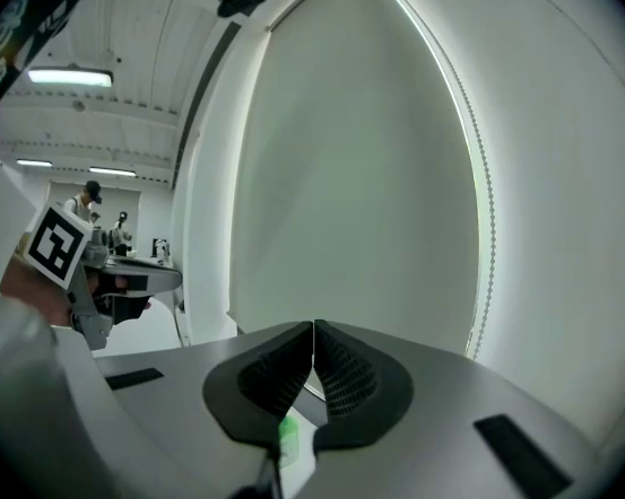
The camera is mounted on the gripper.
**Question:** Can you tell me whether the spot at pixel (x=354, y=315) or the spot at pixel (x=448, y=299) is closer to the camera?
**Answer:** The spot at pixel (x=448, y=299)

